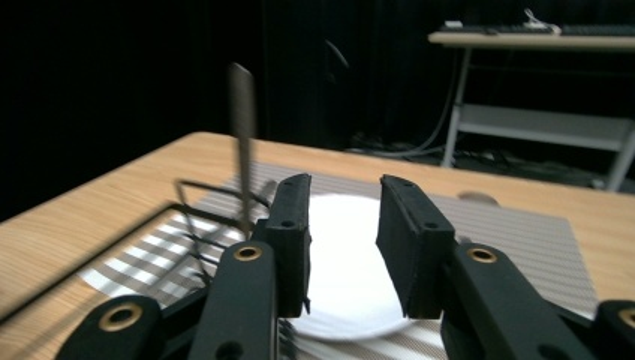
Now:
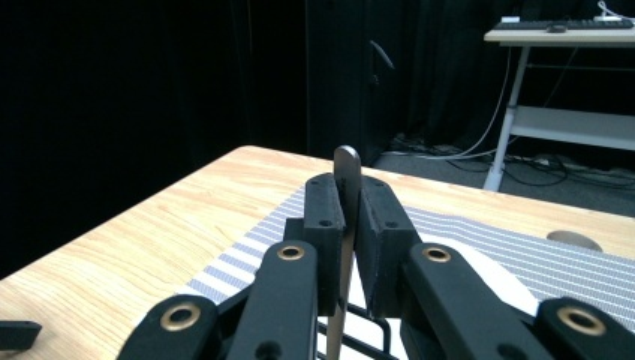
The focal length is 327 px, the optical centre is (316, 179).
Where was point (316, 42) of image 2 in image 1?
[274, 41]
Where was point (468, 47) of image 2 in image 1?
[418, 49]
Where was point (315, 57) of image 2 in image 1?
[272, 55]
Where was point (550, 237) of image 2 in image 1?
[458, 196]
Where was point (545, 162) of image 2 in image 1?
[490, 157]
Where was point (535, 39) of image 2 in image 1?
[474, 42]
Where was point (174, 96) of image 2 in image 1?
[130, 92]
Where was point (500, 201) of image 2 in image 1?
[424, 172]
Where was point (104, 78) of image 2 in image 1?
[52, 71]
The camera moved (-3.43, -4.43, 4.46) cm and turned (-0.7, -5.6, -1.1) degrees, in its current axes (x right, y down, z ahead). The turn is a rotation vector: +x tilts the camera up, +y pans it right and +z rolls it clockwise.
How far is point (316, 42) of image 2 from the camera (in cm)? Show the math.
In image 1: (274, 41)
Lens distortion: small
Corrected for the turn = (274, 41) rotated by (0.7, 5.6, 1.1) degrees = (309, 37)
Disparity in x = 309 − 316 = -7 px, too small to triangulate
Estimated depth ≈ 134.6 cm
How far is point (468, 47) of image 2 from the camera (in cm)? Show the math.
In image 1: (418, 49)
Lens distortion: small
Corrected for the turn = (418, 49) rotated by (0.7, 5.6, 1.1) degrees = (458, 42)
Disparity in x = 458 − 468 = -10 px
Pixels from centre = 458 − 316 = 142 px
Depth = (focal length × move right − pixels from centre × move ahead) / disparity = (327 × (-3.43) − 142 × 4.46) / (-10) = (-1121.61 − 633.32) / (-10) = -1754.93 / (-10) = 175.5 cm
